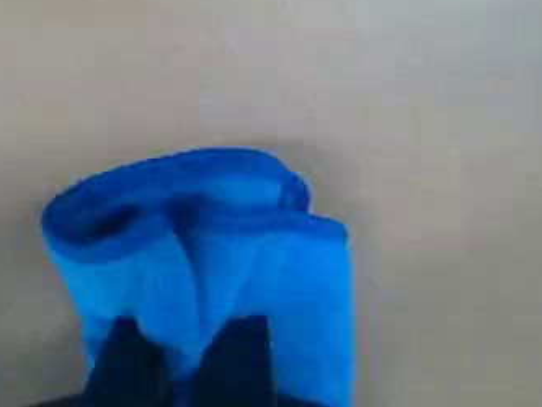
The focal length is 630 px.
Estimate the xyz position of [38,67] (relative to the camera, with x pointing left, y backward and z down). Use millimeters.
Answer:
(65, -170, -38)

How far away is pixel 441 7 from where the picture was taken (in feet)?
0.59

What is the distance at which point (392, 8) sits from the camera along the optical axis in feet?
0.59

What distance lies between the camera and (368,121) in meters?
0.18

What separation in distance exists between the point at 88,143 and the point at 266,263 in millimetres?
66

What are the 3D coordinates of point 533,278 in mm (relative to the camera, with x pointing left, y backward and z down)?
(-78, -195, 22)

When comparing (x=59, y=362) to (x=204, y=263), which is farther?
(x=59, y=362)

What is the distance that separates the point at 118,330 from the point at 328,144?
0.08 metres

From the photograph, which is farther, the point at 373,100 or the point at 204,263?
the point at 373,100

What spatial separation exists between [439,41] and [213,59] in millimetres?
65

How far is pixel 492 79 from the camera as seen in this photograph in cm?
18.5

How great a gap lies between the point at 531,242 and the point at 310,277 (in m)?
0.08

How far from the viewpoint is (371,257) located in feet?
0.62

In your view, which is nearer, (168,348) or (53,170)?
(168,348)

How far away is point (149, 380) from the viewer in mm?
117

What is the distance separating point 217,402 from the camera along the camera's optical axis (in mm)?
111

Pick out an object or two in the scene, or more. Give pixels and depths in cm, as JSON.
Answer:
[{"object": "blue cloth", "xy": [273, 293], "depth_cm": 14.5}]

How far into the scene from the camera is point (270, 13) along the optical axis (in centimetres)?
17.5
